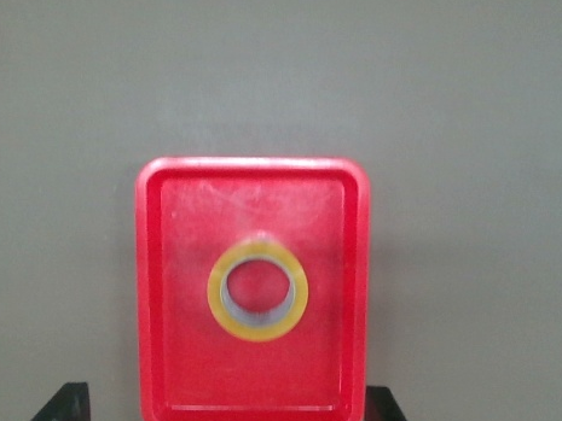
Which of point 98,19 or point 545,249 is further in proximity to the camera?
point 545,249

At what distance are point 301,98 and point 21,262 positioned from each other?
39.1 centimetres

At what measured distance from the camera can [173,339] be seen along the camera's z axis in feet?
1.845

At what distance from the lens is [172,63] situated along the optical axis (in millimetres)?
544

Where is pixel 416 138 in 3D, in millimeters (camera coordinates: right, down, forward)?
(159, -85, 560)

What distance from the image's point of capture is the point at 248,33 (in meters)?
0.546

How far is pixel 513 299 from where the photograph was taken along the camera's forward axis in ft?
1.893

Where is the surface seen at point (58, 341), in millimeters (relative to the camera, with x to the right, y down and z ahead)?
(-275, 163, 559)

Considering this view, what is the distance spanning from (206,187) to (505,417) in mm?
472

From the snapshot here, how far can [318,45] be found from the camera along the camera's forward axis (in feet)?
1.803

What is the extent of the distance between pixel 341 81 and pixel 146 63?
22.7cm

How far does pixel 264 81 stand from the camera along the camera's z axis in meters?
0.549

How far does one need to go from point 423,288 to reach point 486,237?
0.098 m

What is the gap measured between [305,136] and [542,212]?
0.984 ft

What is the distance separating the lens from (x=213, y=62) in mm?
546

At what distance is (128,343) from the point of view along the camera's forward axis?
0.562 meters

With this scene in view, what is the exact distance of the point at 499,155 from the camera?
565 millimetres

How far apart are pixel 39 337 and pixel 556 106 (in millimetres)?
682

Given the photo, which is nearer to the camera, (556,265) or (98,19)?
(98,19)

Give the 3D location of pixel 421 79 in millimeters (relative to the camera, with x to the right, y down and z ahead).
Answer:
(163, -153, 556)
